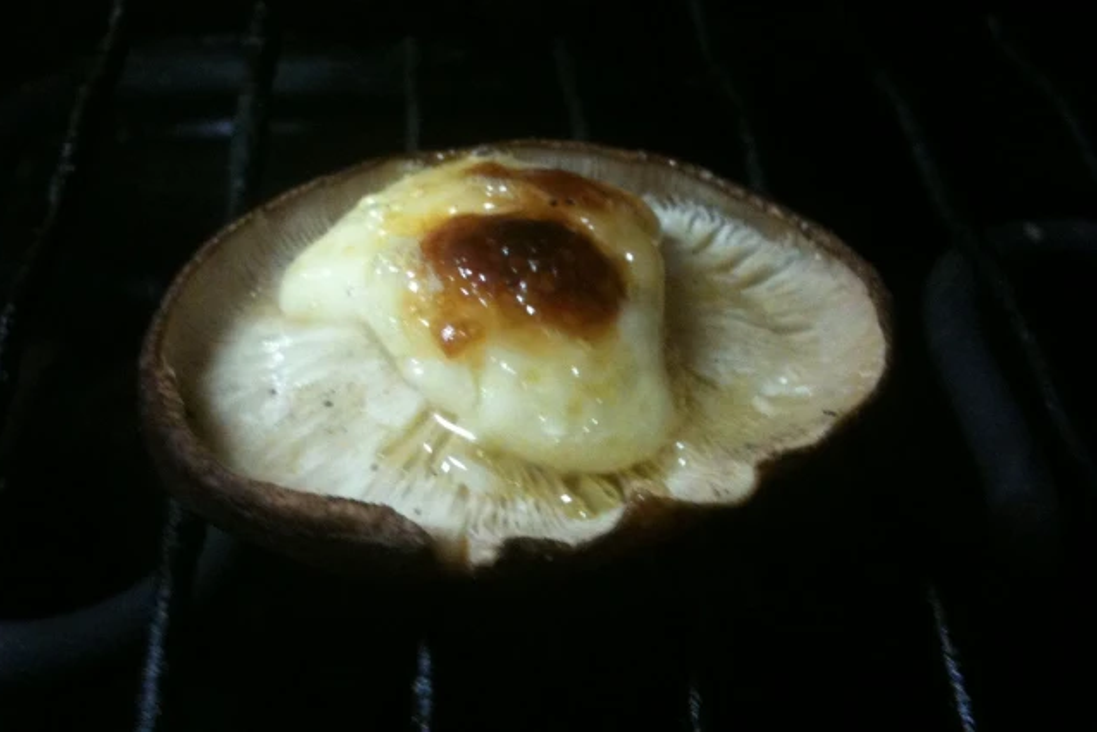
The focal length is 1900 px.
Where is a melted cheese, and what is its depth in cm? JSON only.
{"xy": [507, 307], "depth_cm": 23.8}
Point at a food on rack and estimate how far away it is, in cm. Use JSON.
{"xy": [503, 355], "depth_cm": 23.6}
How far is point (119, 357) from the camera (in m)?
0.361
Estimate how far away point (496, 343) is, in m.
0.237
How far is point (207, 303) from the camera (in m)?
0.265
